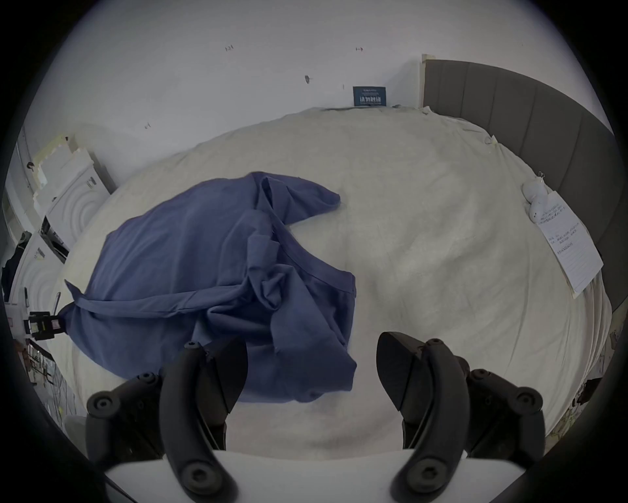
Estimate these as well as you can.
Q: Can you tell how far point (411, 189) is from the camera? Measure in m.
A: 0.240
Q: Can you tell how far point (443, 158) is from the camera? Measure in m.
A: 0.285
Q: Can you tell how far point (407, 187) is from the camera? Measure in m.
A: 0.244
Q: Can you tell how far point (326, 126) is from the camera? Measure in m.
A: 0.465
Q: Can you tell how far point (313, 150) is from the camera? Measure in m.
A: 0.353
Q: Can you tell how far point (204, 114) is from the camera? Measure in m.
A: 0.711
